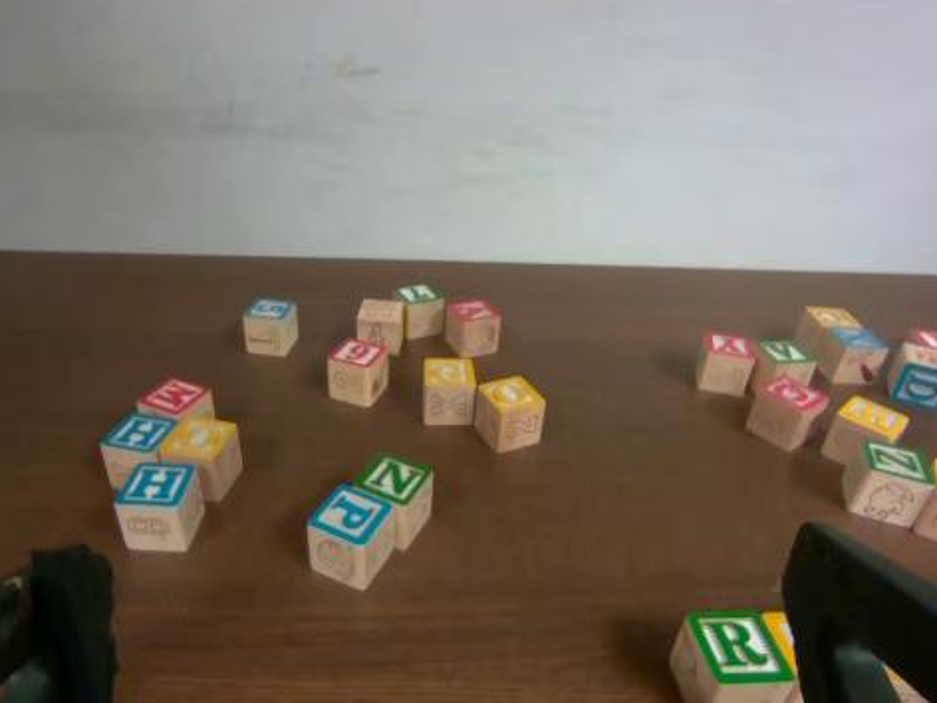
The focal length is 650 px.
The remaining forward travel before the fingers are even with the green-and-white-faced small wooden cube @ (398, 481) is 18.2 cm.
Checking the blue-faced cube @ (159, 505) against the yellow-faced cube @ (509, 404), the one nearer my gripper is the blue-faced cube.
The horizontal offset in the image from the tool tip to the green-and-white-faced small wooden cube @ (398, 481) is 1.4 cm to the left.
